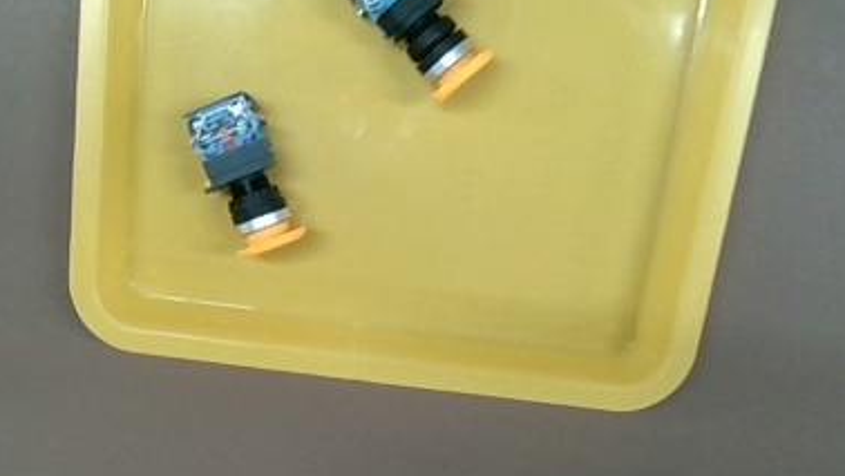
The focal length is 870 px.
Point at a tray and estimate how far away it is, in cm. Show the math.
Position in the image: (517, 238)
Opposite edges: (80, 71), (741, 152)
Size in pixels = sqrt((741 - 80)**2 + (152 - 71)**2) = 666 px
Physical size ~ 33.1 cm
Depth = focal length * physical size / size in pixels = 870 * 33.1 / 666 = 43.2 cm
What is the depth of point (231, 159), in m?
0.433
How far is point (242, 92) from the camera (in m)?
0.434
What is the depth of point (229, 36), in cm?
44.8
